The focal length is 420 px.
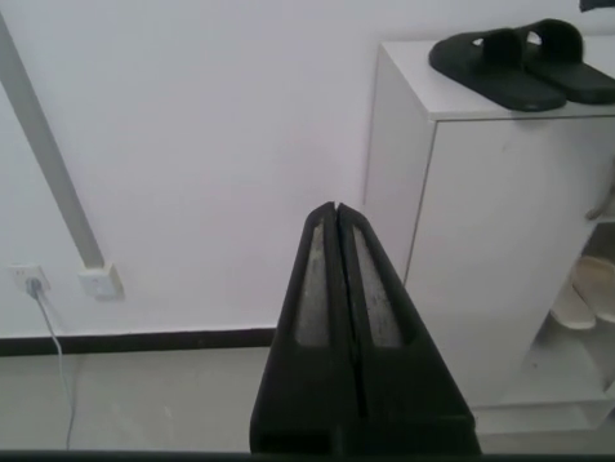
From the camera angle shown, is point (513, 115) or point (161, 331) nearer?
point (513, 115)

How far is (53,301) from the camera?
881mm

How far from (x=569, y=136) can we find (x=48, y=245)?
0.837 m

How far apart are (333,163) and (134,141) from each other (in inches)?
12.59

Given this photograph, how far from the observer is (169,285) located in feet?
2.867

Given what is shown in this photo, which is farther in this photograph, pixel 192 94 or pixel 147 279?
pixel 147 279

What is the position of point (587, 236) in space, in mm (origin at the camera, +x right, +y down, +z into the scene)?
(339, 7, 518)

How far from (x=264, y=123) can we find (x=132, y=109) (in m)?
0.199

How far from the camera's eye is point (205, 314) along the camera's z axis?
3.077ft

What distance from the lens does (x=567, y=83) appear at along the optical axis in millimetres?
418

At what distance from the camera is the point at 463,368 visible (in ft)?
2.284

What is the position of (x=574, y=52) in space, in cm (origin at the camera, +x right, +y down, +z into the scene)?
(29.4, -19.7, 47.3)

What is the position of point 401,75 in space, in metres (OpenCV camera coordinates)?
(0.106, -0.176, 0.484)

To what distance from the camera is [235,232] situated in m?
0.798

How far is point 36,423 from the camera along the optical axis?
0.881 metres

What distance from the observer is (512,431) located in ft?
2.884

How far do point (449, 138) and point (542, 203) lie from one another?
15.3 cm

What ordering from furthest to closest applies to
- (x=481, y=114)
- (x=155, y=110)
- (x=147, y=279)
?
(x=147, y=279), (x=155, y=110), (x=481, y=114)

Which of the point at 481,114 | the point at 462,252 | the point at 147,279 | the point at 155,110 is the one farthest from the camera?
the point at 147,279

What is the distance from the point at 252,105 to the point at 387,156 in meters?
0.222

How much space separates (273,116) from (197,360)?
609 millimetres

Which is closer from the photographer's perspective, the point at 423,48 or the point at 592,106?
the point at 592,106

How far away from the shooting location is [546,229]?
50.3cm
